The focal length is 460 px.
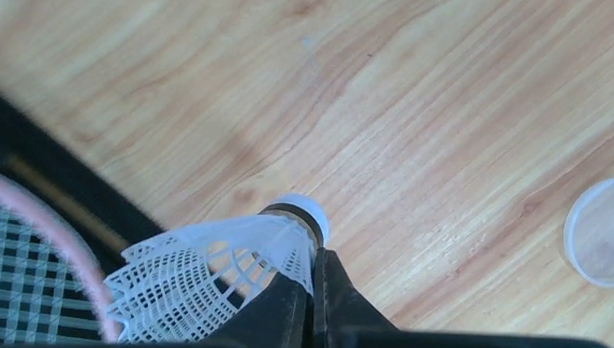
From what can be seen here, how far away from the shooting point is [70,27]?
21.7 cm

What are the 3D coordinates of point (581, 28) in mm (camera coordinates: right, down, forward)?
(147, -78, 248)

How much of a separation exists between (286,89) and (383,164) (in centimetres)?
6.4

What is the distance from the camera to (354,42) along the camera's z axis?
0.770ft

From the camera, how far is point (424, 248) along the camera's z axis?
0.26 meters

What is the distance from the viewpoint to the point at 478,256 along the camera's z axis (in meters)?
0.26

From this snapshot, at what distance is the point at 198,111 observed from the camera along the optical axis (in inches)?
9.04

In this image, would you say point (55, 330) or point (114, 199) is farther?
point (114, 199)

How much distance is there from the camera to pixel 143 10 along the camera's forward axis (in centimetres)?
22.0

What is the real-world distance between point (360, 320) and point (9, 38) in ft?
0.70

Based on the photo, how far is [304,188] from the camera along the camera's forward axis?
0.24 meters

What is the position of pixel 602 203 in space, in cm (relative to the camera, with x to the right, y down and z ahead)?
(17.3, 1.7, 26.5)

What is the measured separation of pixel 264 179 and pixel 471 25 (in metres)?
0.13

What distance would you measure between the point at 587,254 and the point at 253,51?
0.23 m

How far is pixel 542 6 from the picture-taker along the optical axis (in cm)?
24.4

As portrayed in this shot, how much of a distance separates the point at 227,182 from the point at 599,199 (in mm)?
214

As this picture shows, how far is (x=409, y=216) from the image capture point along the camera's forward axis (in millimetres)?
252

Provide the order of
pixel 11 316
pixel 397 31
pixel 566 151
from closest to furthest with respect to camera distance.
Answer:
pixel 11 316 → pixel 397 31 → pixel 566 151

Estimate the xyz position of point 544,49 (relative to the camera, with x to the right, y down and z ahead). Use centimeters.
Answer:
(12.7, -6.6, 24.8)

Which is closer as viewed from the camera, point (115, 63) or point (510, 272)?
point (115, 63)

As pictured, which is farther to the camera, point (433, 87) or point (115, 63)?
point (433, 87)

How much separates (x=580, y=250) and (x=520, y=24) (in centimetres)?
13.6

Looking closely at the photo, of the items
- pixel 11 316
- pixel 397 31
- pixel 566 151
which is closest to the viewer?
pixel 11 316
